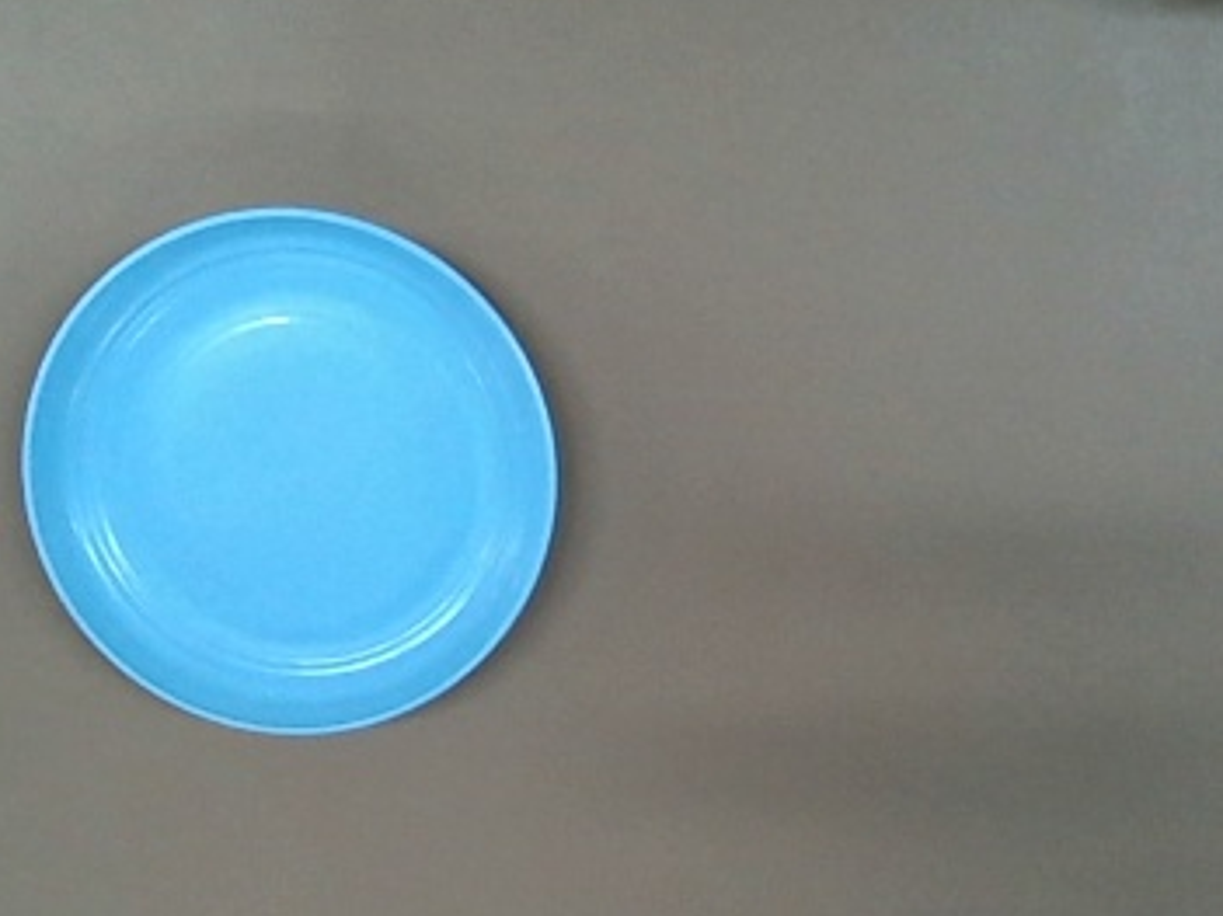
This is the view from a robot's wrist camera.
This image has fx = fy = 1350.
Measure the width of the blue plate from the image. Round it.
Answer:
20 centimeters
